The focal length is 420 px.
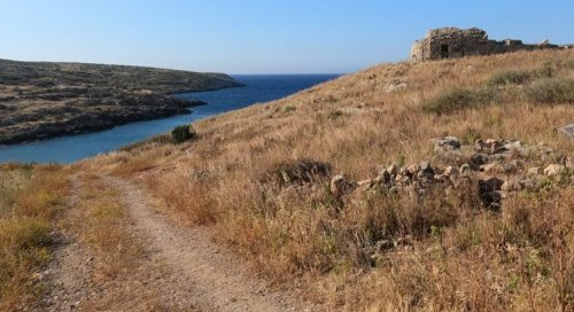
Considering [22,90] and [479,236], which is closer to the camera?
[479,236]

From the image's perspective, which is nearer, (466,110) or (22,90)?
(466,110)

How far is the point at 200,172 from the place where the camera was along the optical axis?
10604mm

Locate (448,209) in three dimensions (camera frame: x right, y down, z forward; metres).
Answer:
(2.12, 0.69, 5.44)

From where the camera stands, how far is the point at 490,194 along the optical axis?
5.69 m

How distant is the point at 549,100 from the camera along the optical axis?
453 inches

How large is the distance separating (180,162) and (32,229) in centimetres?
821

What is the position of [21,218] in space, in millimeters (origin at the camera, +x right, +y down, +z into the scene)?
(-5389, 1261, 8752)

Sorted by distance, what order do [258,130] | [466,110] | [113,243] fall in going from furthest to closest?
[258,130] > [466,110] > [113,243]

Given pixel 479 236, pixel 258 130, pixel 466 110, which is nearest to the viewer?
pixel 479 236

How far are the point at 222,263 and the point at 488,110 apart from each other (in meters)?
8.59

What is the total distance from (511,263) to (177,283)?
12.6 ft

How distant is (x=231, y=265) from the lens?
5.76 m

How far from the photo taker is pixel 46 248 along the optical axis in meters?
7.32

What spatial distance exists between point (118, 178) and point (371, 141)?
11249mm

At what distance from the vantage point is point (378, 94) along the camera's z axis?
70.2ft

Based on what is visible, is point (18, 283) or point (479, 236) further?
point (18, 283)

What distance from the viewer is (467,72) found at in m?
20.6

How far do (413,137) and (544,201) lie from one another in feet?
17.2

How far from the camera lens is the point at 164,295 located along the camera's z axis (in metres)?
5.08

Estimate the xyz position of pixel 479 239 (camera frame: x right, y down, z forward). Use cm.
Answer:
(209, 90, 451)

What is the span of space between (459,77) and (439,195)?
16130mm

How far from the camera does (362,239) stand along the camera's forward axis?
5.28 m
